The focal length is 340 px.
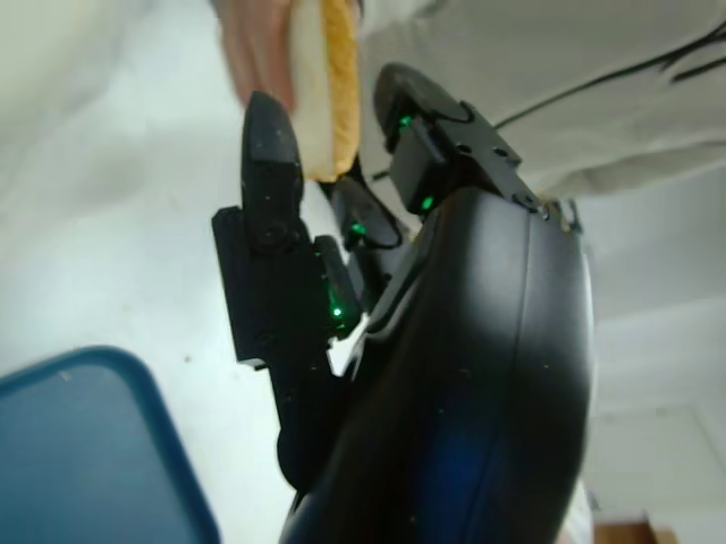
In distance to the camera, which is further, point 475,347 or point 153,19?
point 153,19

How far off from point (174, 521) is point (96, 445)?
6.7 cm

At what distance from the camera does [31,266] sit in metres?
0.175

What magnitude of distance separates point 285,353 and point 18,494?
0.171 m

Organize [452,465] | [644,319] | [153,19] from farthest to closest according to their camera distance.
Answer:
[644,319] → [153,19] → [452,465]

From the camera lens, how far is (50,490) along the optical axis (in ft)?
0.500

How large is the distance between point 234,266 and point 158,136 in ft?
0.837

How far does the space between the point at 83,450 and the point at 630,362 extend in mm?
3705

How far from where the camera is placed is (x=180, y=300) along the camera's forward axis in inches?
9.84

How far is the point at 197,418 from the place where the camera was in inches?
9.28

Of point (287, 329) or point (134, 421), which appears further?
point (134, 421)

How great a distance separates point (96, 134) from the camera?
0.227 m

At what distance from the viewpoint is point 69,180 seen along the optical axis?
204mm

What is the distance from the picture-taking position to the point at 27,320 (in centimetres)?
16.7

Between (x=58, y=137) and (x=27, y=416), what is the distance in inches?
6.25

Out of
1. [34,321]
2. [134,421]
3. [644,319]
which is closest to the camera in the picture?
[34,321]

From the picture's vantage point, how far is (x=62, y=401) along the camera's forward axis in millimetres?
168

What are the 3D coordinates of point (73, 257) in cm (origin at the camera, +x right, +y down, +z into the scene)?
(-16.0, -0.5, 19.5)

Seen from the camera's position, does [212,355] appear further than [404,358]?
Yes

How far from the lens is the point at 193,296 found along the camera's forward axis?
0.855 feet

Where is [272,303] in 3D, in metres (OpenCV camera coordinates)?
(-0.017, 0.008, 0.074)

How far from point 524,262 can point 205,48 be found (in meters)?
0.414

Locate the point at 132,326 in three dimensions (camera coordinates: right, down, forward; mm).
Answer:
(-137, 38, 213)
